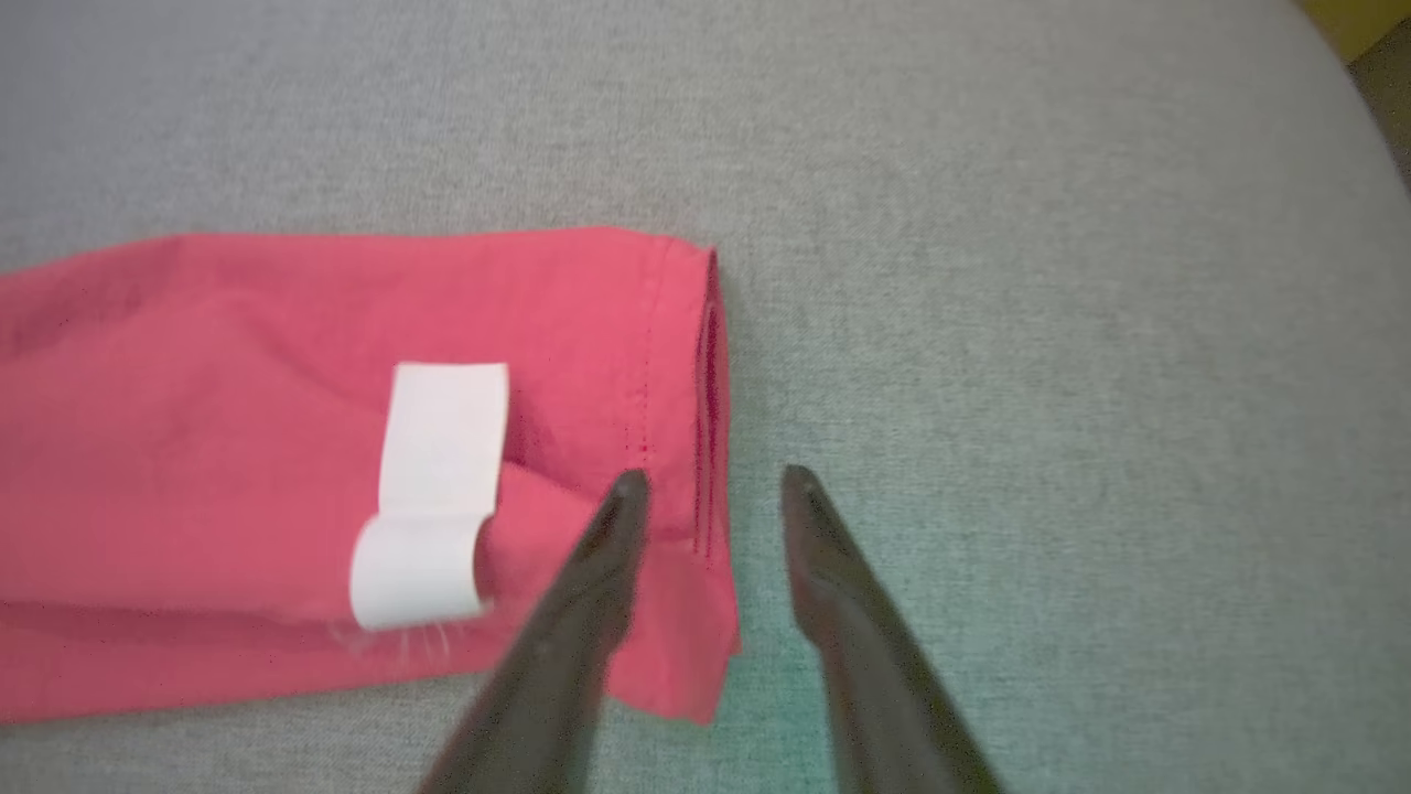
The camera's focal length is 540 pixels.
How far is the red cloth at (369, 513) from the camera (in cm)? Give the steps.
Real size ≈ 12.1 cm
Edge pixels: (369, 237), (369, 684)
Apparent size = 684 − 237 = 447 px
Depth = focal length × real size ÷ apparent size = 540 × 12.1 ÷ 447 = 14.6 cm
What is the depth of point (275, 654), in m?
0.14
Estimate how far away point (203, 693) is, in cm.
13.5
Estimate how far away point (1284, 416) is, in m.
0.15
